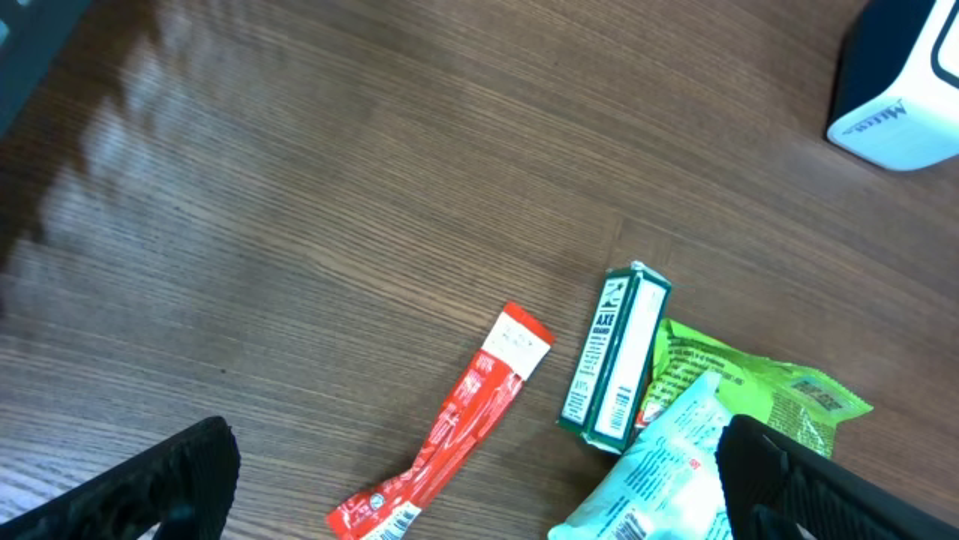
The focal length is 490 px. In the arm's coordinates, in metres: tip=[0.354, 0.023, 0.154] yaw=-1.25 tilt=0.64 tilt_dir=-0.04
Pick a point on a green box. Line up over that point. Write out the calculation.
Green box: pixel (604, 396)
Spot straight below the gripper: (395, 377)
Error right in the image ≈ 0.103 m
Error up in the image ≈ -0.009 m
Image right, in the arm's axes = (cos(yaw), sin(yaw)) = (cos(-1.25), sin(-1.25)) = (0.315, -0.949)
Image up, in the arm's axes = (-sin(yaw), cos(yaw)) = (0.949, 0.315)
Move = error right × image right + error up × image up = 0.103 × (0.315, -0.949) + (-0.009) × (0.949, 0.315) = (0.024, -0.101) m
Goal = tip + move = (0.354, 0.023) + (0.024, -0.101) = (0.378, -0.078) m
Length of the move = √(0.024² + (-0.101)²) = 0.104 m
Lined up to begin with (within 0.02 m)? 0.104 ≥ 0.02, so no
